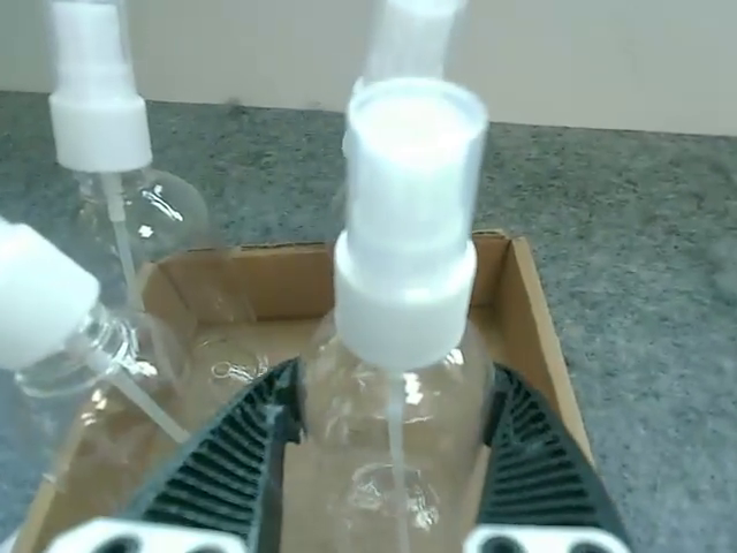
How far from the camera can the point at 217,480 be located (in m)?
0.084

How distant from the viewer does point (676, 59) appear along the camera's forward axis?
0.291 meters

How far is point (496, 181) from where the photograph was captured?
0.299m

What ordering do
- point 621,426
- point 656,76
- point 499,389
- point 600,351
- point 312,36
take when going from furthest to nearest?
point 312,36 → point 656,76 → point 600,351 → point 621,426 → point 499,389

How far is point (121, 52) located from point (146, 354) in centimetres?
7.5

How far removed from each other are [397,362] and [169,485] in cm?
4.0

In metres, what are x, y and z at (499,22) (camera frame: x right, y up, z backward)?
(0.068, 0.148, -0.302)

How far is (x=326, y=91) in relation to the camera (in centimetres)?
36.3

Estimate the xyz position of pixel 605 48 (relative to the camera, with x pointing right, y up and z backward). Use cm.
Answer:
(12.7, 13.0, -29.7)

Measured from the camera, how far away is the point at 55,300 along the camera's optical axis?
9.3cm

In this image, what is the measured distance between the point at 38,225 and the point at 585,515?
0.330 meters

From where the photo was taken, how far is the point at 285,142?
0.347 metres

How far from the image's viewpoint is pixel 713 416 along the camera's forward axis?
190mm

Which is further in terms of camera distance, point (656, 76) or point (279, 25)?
point (279, 25)

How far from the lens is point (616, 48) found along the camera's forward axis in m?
0.295

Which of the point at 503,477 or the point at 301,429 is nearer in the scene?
the point at 503,477

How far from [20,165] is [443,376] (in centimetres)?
37.5

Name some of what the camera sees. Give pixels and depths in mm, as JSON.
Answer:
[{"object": "capped bottle", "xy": [396, 335], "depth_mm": 84}]
